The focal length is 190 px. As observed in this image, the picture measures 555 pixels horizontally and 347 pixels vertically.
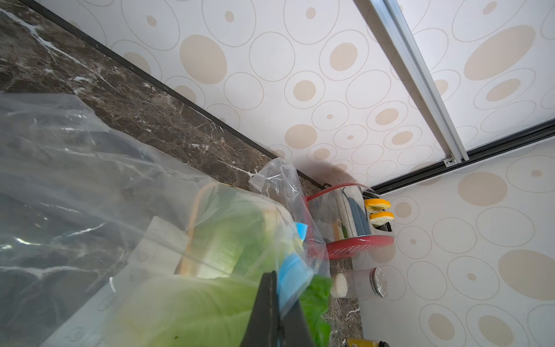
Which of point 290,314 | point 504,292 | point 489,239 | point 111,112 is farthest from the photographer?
point 489,239

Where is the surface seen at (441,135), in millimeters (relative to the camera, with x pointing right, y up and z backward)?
(507, 108, -590)

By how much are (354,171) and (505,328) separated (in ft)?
1.729

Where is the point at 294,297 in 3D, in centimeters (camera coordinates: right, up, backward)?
(0.7, -4.5, -7.6)

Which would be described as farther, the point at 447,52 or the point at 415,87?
the point at 415,87

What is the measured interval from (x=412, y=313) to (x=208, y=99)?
0.860 metres

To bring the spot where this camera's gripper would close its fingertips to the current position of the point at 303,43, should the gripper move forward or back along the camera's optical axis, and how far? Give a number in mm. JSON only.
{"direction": "forward", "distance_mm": 321}

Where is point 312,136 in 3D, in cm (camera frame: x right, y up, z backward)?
(11.9, 11.1, -62.7)

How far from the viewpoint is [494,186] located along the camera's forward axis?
0.576m

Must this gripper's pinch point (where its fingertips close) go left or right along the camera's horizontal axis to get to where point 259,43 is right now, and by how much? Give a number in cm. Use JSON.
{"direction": "left", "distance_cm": 3.3}

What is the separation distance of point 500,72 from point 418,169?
0.351 m

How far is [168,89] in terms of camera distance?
489mm

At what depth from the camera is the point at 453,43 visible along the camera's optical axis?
398 mm

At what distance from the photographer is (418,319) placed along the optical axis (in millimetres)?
591

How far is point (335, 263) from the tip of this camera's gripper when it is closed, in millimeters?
645

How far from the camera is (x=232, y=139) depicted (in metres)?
0.550

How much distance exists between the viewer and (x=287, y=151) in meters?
0.686

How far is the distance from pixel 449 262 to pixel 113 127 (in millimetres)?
920

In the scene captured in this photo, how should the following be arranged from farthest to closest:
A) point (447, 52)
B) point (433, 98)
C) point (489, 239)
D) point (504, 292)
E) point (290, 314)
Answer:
point (489, 239) → point (504, 292) → point (433, 98) → point (447, 52) → point (290, 314)

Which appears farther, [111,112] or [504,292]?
[504,292]

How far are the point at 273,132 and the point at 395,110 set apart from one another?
1.150 feet

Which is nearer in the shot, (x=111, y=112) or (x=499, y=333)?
(x=111, y=112)

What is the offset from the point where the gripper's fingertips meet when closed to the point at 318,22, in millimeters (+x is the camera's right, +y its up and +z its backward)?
(85, 329, -289)

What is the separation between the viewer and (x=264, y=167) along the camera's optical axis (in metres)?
0.542

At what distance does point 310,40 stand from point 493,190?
0.673 metres

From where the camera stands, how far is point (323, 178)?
2.655ft

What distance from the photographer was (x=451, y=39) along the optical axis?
1.289ft
